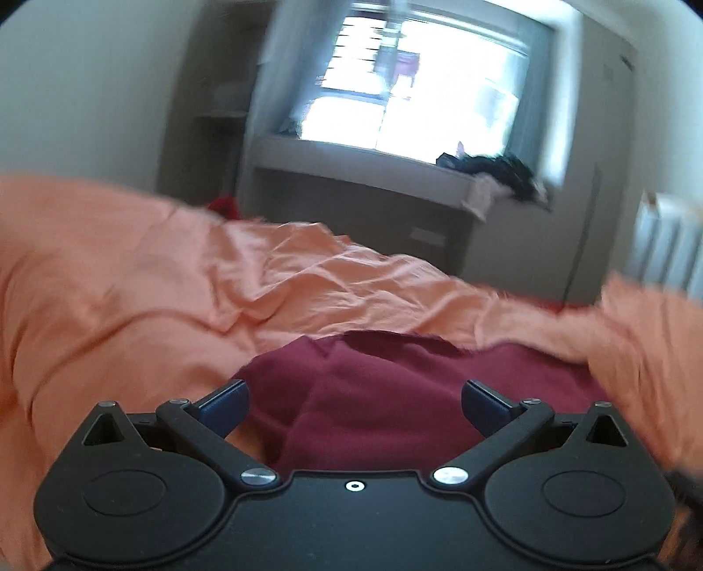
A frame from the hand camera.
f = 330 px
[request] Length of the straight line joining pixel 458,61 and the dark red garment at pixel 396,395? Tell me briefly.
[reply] About 295.6 cm apart.
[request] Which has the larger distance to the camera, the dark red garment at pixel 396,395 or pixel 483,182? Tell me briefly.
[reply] The farther one is pixel 483,182.
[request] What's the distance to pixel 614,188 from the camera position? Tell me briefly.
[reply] Estimated at 157.7 cm.
